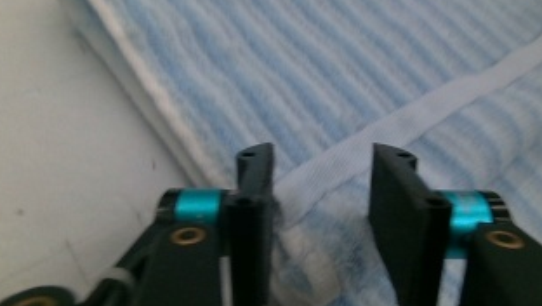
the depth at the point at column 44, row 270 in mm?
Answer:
Roughly 105 mm.
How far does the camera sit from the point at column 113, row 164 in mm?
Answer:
It's 126 mm away.
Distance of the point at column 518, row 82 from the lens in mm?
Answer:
About 184 mm from the camera.
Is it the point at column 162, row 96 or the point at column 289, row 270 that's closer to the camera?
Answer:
The point at column 289, row 270 is in front.
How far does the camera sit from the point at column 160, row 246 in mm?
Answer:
The depth is 65 mm.
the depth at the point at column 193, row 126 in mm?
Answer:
Its depth is about 139 mm.
